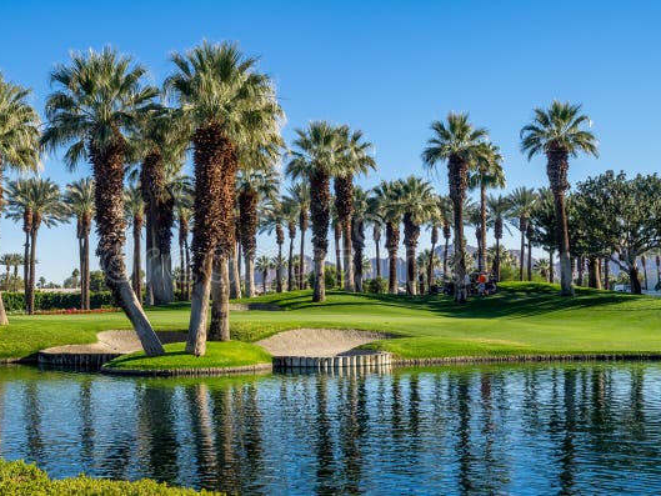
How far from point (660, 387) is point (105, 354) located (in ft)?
96.2

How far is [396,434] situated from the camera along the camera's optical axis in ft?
88.5

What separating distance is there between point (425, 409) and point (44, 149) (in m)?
28.0

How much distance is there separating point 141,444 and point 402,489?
8.98 metres

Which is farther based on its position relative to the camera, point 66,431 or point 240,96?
point 240,96

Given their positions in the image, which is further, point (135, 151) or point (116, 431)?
point (135, 151)

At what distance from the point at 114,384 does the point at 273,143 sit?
17.7m

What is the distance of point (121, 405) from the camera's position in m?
33.1

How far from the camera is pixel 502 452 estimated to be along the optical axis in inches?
949

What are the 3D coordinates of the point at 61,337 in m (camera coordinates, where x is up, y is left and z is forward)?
(-5.46, 16.31, 53.68)

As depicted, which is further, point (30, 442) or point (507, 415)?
point (507, 415)

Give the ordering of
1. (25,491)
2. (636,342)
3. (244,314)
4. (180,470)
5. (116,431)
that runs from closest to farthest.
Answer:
(25,491), (180,470), (116,431), (636,342), (244,314)

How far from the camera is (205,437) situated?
26.5 meters

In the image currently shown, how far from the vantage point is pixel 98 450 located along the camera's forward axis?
80.6ft

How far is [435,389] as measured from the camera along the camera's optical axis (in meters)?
37.4

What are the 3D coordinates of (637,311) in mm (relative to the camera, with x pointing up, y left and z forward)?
(-4971, -23949, 70939)

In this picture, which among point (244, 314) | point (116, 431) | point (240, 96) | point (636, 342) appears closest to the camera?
point (116, 431)

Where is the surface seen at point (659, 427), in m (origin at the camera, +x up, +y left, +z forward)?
(-5.47, -9.98, 27.69)

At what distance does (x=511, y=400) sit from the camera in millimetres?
33927

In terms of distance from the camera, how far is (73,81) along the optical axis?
46.9 metres

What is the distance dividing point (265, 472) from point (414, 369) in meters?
24.8

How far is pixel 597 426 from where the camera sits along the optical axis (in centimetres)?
2808

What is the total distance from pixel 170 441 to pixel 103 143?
23.9m
